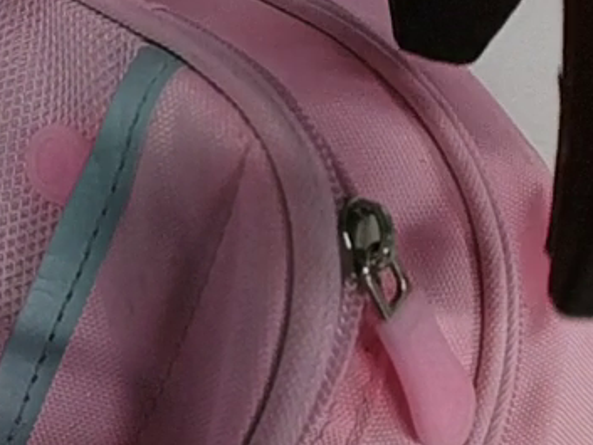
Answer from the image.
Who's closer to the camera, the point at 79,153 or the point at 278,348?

The point at 278,348.

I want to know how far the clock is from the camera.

I can't tell, because I don't see any clock.

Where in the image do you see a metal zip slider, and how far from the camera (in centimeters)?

368,256, 8.1 centimetres

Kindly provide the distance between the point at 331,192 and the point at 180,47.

3.9 centimetres.

